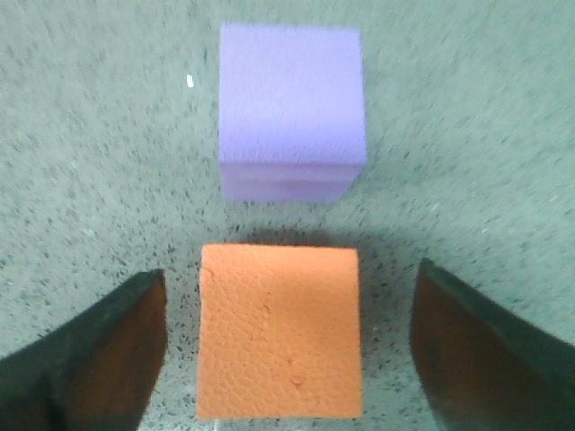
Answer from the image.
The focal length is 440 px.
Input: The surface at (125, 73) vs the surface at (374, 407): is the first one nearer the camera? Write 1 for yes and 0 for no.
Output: 0
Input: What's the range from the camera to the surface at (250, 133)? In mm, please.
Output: Approximately 179 mm.
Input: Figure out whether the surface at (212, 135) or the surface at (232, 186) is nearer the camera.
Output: The surface at (232, 186).
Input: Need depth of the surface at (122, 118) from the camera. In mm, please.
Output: Approximately 239 mm.
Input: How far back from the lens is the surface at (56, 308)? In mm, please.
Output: Approximately 211 mm.
